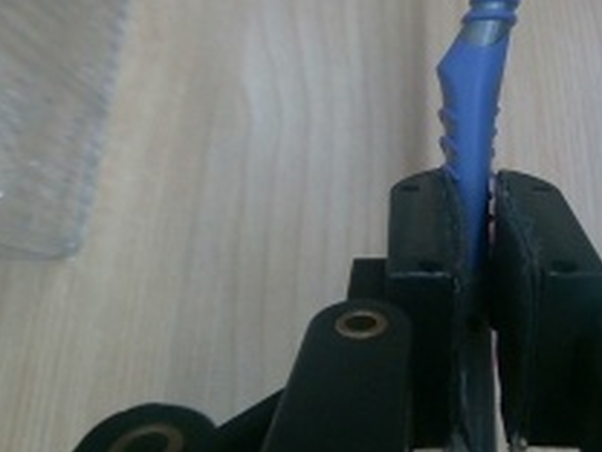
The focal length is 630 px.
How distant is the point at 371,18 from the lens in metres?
0.193

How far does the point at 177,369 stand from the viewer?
184 millimetres

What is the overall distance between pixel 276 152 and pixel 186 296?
4.9 centimetres

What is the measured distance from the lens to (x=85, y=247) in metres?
0.204

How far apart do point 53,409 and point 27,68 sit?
0.311ft

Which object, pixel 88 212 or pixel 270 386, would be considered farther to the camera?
pixel 88 212

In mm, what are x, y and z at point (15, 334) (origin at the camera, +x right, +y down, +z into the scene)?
(-83, 32, 204)

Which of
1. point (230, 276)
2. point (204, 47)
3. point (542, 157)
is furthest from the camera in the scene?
point (204, 47)

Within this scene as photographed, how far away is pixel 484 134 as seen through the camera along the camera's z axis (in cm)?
9.6

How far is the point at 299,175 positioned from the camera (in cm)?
18.7

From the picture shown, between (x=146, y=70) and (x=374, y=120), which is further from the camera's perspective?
(x=146, y=70)

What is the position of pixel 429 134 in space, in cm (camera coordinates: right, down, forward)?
(3.7, -2.6, 17.7)

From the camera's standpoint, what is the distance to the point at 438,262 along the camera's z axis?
0.259ft

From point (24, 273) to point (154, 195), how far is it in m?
0.047

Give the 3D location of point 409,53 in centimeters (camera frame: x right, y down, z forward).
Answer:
(3.3, -5.2, 18.6)

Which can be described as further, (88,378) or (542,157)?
(88,378)

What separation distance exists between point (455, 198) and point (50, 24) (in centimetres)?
14.1

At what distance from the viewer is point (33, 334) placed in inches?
7.94

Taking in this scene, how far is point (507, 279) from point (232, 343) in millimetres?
108

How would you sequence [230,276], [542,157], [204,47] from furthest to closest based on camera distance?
[204,47] → [230,276] → [542,157]

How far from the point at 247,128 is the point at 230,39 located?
3.3cm

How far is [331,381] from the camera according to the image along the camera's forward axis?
0.065 meters

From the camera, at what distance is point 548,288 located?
2.86 inches
